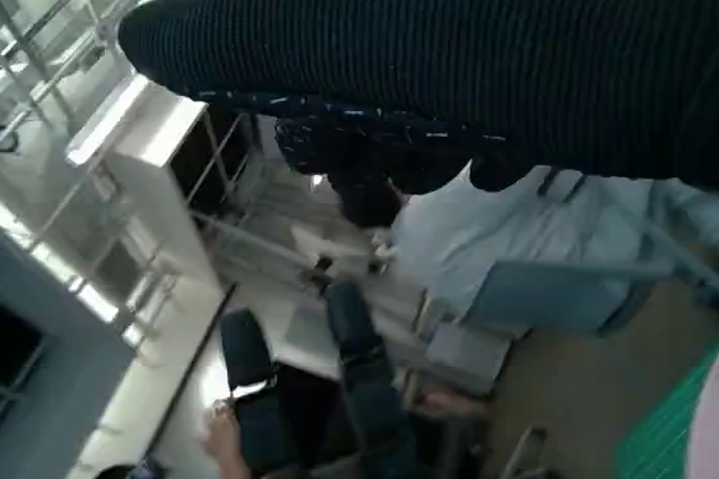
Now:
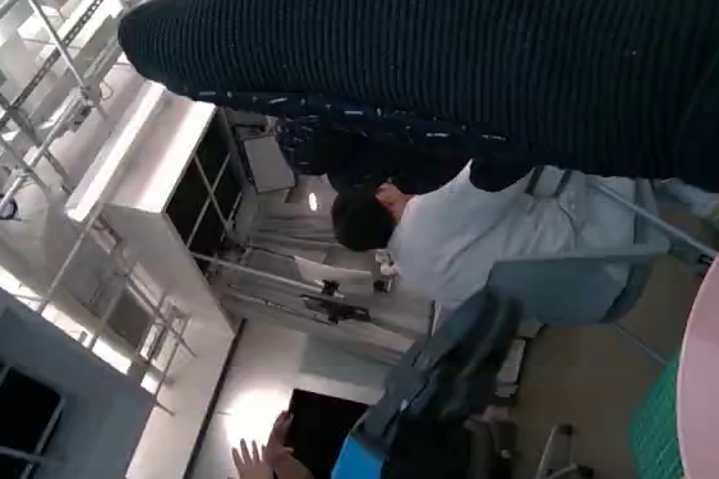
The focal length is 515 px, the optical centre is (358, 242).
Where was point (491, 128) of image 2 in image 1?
on the gripper
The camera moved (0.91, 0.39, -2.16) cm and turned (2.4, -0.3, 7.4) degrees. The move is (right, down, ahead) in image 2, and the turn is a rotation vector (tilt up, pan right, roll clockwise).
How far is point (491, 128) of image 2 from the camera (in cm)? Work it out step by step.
Match in image 1: it moves with the camera, so can't triangulate
Estimated depth ≈ 8.0 cm
